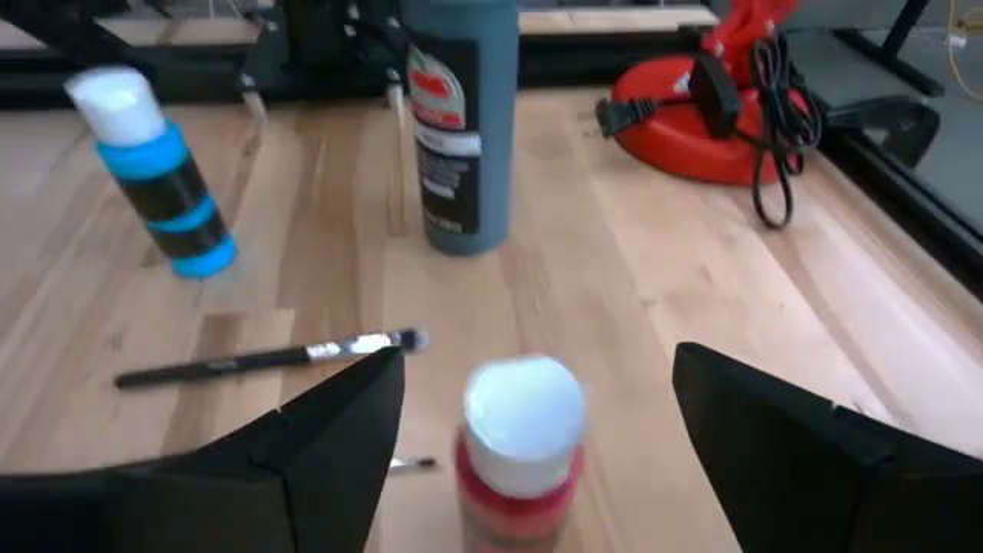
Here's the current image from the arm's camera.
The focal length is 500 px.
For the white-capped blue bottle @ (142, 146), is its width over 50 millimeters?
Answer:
No.
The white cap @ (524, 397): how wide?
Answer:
25 millimeters.
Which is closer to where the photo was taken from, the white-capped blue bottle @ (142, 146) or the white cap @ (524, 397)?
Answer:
The white cap.
